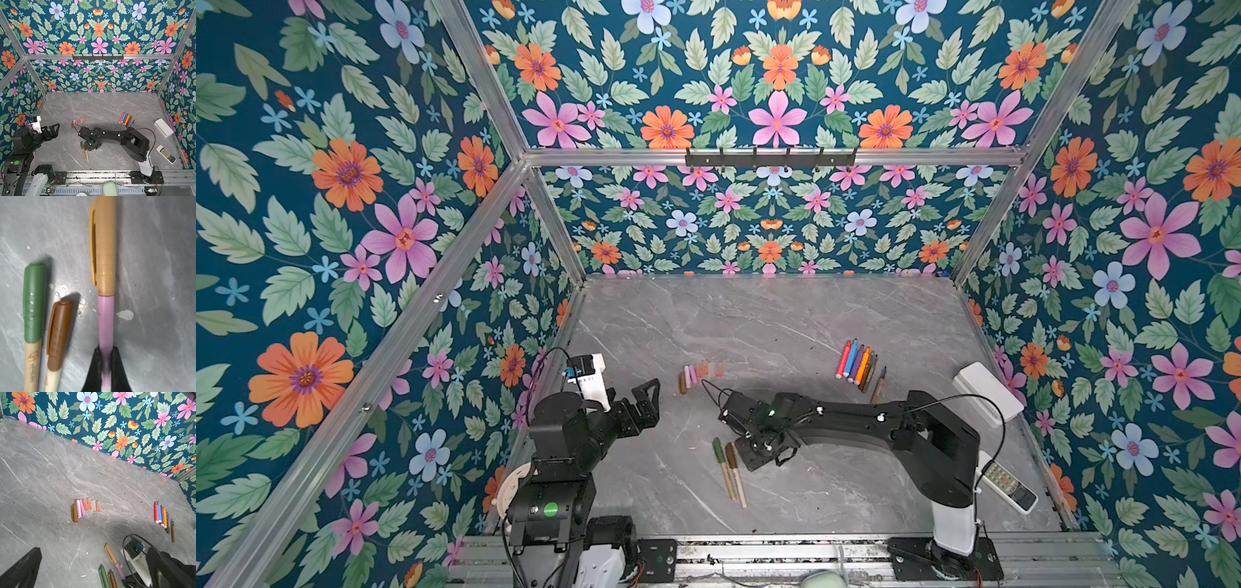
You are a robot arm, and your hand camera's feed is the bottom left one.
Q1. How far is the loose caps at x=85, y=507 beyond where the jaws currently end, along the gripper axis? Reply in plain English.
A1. The loose caps at x=85, y=507: 10.4 inches.

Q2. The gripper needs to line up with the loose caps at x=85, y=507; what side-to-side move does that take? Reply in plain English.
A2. That's 1.2 inches left.

